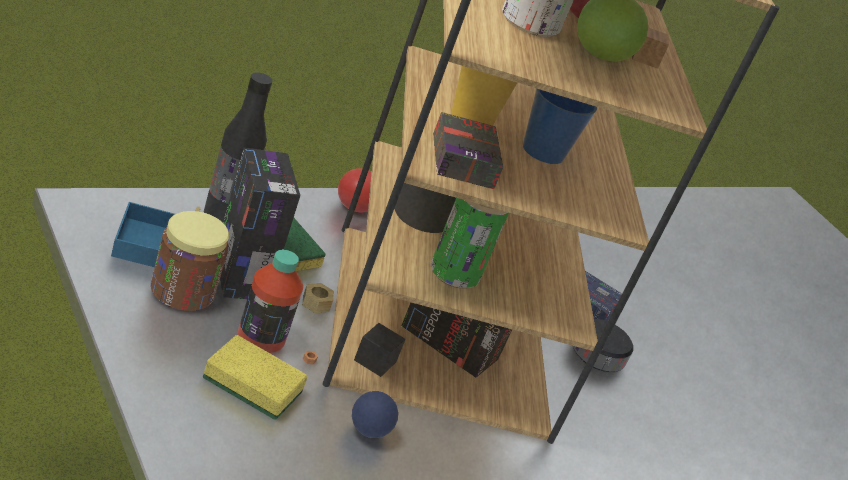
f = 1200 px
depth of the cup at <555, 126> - 1.45 metres
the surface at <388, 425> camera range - 1.43 metres
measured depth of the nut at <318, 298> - 1.62 metres
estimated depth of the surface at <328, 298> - 1.63 metres
